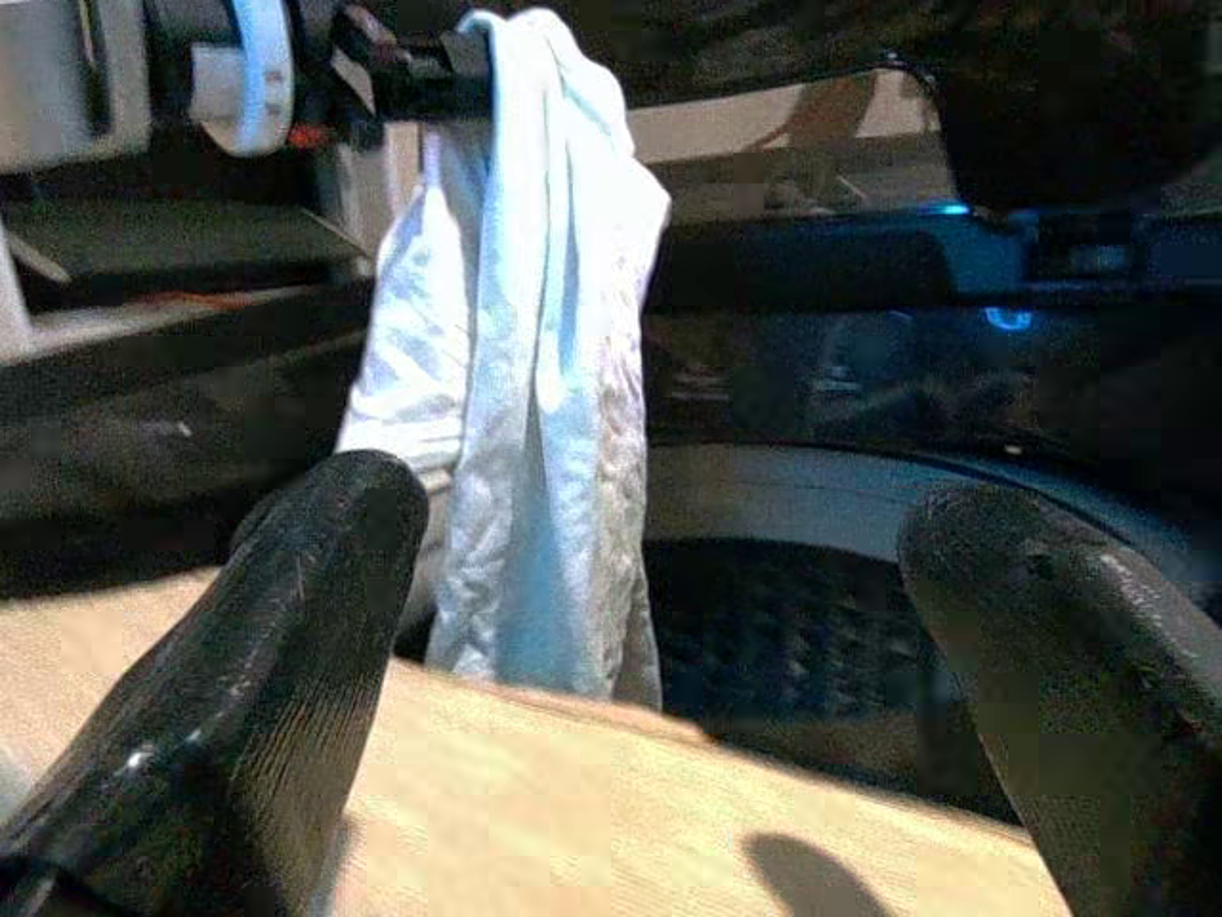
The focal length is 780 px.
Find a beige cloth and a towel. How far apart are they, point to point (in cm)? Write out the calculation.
Beige cloth: at (503, 801), depth ~ 13.9 cm
Towel: at (503, 352), depth ~ 32.2 cm
Offset across the image ~ 10.7 cm
Depth offset = 32.2 - 13.9 = 18.3 cm
Distance = sqrt(offset across the image**2 + depth offset**2) = sqrt(10.7**2 + 18.3**2) = 21.2 cm
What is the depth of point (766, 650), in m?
0.574
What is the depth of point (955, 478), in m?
0.474
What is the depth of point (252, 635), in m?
0.062
